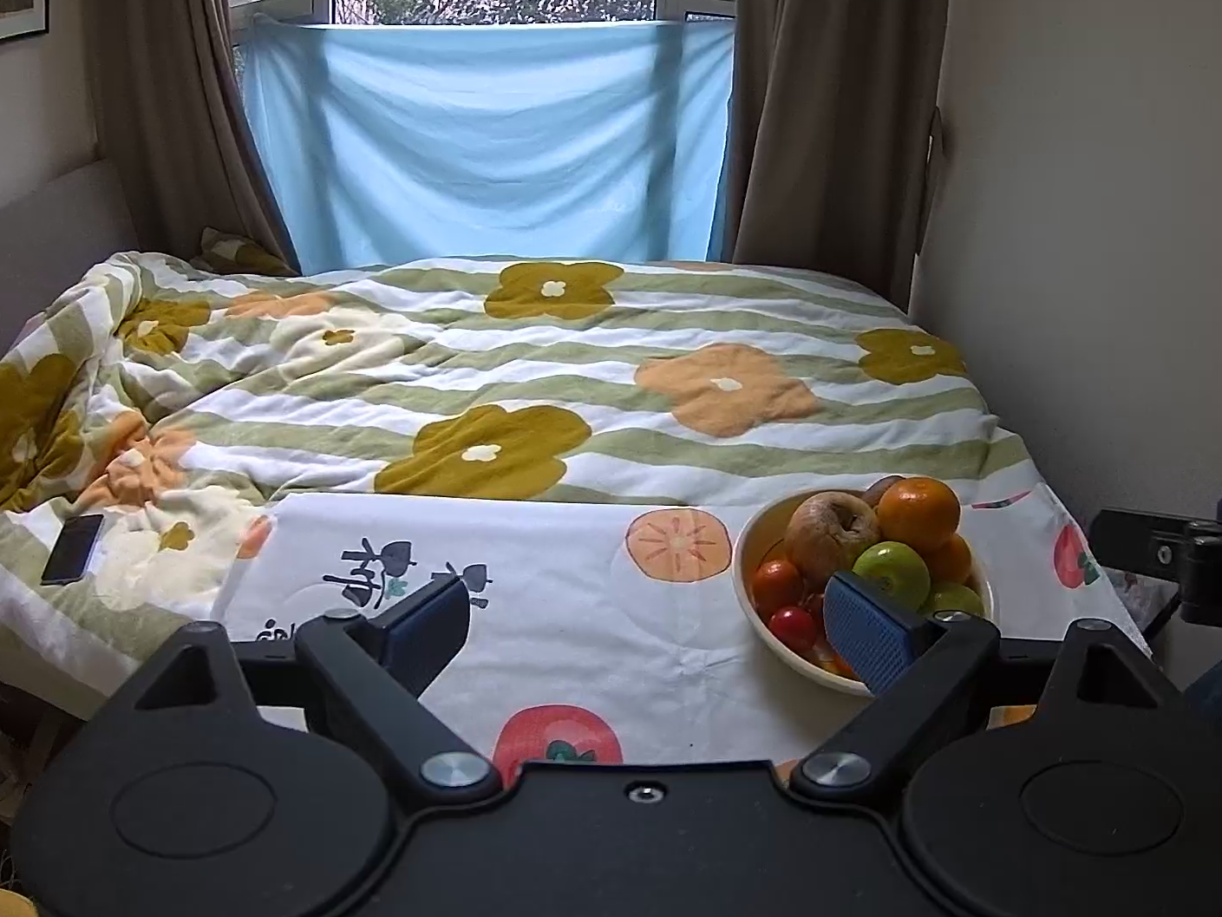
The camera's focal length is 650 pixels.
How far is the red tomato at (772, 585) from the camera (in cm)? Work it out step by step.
Physical span ≈ 3.6 cm
Edge pixels: (750, 597), (798, 573)
Apparent span = sqrt((798 - 750)^2 + (597 - 573)^2) = 54 px
Depth = focal length * physical span / apparent span = 650 * 3.6 / 54 = 43.3 cm
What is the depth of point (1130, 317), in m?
0.827
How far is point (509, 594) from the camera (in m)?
0.440
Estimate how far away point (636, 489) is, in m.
0.803
